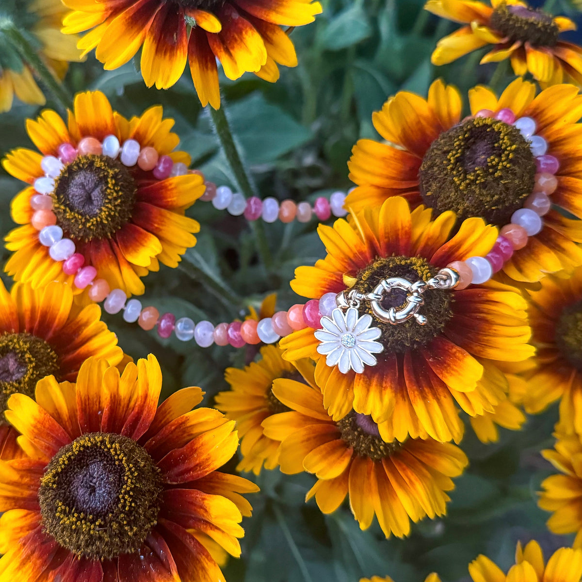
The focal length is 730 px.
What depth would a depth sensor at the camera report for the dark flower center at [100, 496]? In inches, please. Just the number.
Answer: 6.2
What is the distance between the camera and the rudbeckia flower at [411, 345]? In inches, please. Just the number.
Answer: 6.5
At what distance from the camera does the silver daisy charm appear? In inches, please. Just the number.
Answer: 6.2
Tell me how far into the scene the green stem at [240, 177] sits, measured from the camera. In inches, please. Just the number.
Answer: 8.9
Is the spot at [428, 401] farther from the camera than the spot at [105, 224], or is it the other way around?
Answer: spot at [105, 224]
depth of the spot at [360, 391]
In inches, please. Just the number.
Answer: 6.2
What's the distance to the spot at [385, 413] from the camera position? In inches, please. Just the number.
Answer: 6.1
